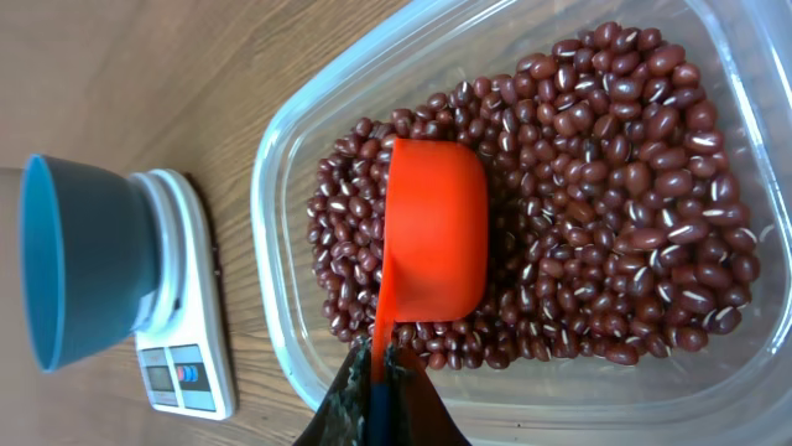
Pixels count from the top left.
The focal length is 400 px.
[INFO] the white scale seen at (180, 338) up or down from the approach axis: down
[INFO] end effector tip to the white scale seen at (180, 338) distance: 305mm
